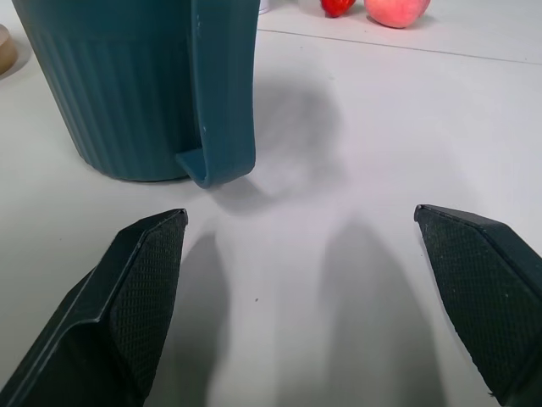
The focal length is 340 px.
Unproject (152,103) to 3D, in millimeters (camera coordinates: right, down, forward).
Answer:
(-38, -34, 112)

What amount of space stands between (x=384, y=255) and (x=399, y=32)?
0.913ft

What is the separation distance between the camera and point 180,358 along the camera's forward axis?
0.088 metres

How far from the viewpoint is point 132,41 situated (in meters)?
0.098

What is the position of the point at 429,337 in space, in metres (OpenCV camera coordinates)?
(0.046, 0.038, 0.094)

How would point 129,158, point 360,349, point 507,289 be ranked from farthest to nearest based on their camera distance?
point 129,158 > point 360,349 > point 507,289

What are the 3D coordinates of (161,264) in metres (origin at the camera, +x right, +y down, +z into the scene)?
(-0.024, 0.014, 0.077)

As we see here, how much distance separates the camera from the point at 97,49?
0.099 meters

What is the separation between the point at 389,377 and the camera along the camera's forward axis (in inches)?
3.41

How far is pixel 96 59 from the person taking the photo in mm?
102

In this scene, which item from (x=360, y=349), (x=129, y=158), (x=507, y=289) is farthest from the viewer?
(x=129, y=158)

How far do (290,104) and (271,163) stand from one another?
55mm

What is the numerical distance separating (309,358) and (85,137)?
11.1cm

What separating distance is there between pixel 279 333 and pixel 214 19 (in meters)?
0.083

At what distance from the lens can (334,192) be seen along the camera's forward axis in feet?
0.454

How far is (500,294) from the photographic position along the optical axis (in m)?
0.064

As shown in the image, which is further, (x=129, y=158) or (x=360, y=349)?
(x=129, y=158)

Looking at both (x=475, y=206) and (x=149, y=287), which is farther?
(x=475, y=206)

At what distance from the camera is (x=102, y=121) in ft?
0.385

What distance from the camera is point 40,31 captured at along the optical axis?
0.335 feet

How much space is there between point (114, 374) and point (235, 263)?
0.053 meters

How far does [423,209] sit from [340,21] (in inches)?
11.53

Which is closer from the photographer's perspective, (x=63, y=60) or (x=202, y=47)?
(x=202, y=47)
